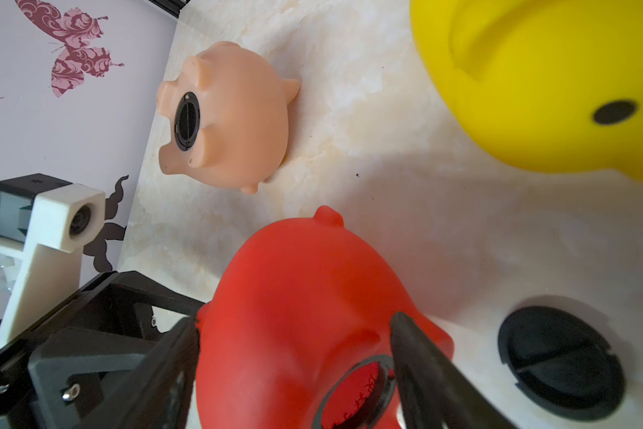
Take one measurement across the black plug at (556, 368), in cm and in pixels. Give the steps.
Physical span ≈ 3.7 cm
Opposite edges: (533, 401), (589, 325)
Span in the image = √((589 − 533)² + (401 − 325)²) = 94 px
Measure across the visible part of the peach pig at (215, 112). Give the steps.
Physical span ≈ 11.6 cm
Opposite edges: (156, 100), (289, 128)
Span in the image = √((289 − 156)² + (128 − 100)²) = 136 px
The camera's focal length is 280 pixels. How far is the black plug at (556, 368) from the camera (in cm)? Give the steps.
Depth = focal length × physical span / span in the image = 280 × 3.7 / 94 = 11.0 cm
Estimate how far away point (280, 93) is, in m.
0.242
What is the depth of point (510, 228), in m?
0.139
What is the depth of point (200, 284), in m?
0.334
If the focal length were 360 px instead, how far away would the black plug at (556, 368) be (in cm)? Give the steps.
Depth = focal length × physical span / span in the image = 360 × 3.7 / 94 = 14.2 cm
